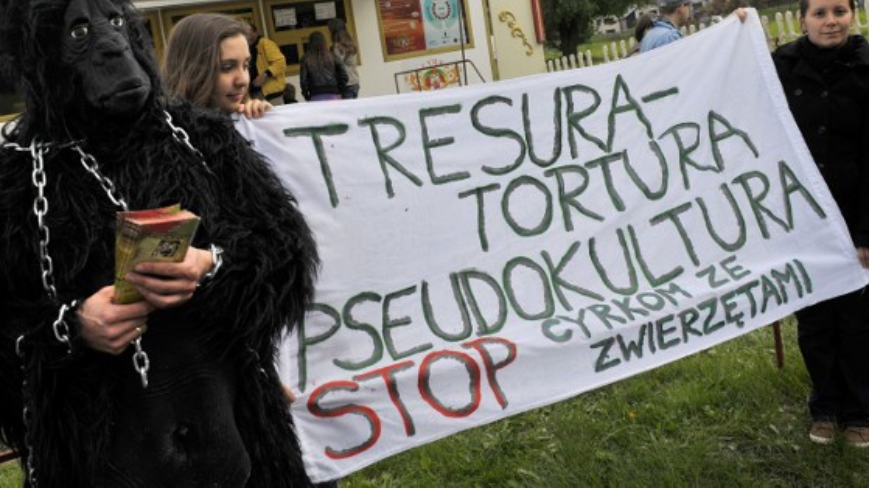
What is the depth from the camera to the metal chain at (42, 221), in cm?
135.2
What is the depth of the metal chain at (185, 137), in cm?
153.4
